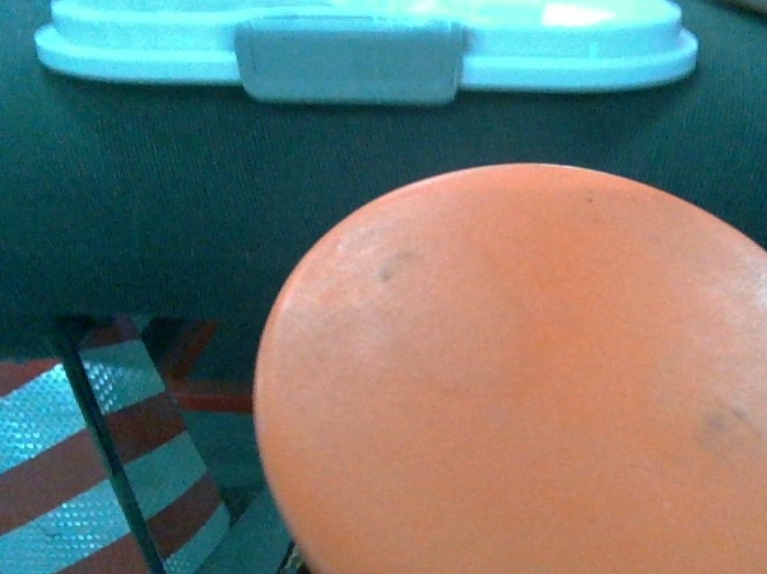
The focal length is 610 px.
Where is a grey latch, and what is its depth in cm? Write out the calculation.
Pixel: (349, 61)
Endpoints: (237, 61), (463, 61)
Apparent size = 463 − 237 = 226 px
Actual size ≈ 6.1 cm
Depth = focal length × actual size / apparent size = 610 × 6.1 / 226 = 16.5 cm
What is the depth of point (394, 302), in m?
0.063
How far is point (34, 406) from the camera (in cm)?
53.0
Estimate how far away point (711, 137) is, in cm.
18.2
